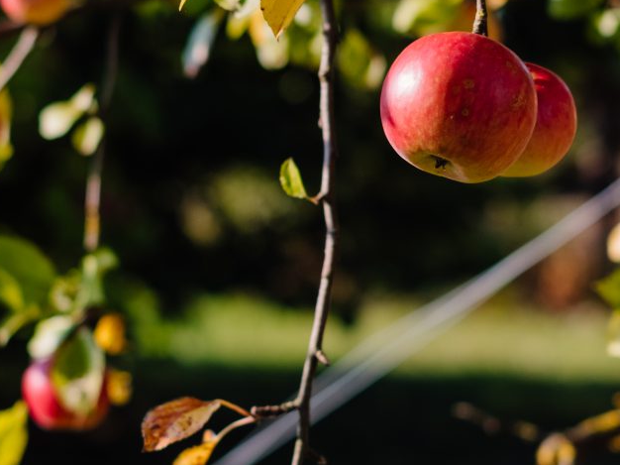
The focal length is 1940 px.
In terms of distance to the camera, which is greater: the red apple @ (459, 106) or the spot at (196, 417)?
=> the spot at (196, 417)
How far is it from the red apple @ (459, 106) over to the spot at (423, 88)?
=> 2.2 centimeters
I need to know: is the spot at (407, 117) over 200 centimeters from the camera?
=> no
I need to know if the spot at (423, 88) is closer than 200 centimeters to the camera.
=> yes
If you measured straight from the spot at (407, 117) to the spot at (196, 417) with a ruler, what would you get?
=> 21.4 centimeters
